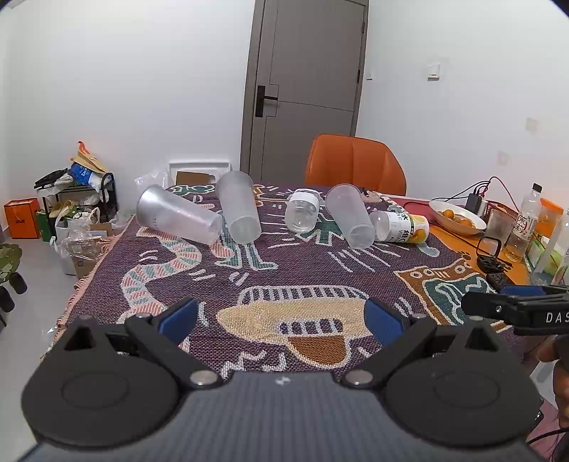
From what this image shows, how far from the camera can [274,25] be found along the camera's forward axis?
1.41 metres

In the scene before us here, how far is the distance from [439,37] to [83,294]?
1.67 meters

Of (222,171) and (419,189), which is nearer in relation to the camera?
(419,189)

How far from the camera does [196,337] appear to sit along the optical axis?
26.4 cm

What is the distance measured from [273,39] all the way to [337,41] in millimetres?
480

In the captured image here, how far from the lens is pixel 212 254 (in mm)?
418

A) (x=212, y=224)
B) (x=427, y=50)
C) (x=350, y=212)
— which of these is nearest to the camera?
(x=212, y=224)

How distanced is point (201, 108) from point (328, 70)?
95.7 cm

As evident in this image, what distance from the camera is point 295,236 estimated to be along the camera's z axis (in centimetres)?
49.9

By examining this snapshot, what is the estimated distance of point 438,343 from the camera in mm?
81

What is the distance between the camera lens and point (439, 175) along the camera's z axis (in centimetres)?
111.8

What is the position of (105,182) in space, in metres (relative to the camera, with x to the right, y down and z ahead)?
(-1.252, -0.388, 1.548)

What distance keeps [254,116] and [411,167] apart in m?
1.10

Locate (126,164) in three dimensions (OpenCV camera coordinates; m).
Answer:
(-1.158, -0.545, 1.665)

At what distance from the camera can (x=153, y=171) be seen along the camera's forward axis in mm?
1726

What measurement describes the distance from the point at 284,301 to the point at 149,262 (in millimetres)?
217

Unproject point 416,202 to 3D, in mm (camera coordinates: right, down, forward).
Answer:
(462, -122, 825)

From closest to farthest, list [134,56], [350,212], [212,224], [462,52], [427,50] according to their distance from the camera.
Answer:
[212,224]
[350,212]
[462,52]
[427,50]
[134,56]

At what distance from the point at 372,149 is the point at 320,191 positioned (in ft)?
1.64

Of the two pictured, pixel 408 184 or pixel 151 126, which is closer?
pixel 408 184

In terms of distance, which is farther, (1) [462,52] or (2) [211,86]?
(2) [211,86]

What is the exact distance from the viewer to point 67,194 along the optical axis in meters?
1.52

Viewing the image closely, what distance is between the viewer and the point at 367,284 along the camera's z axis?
15.14 inches
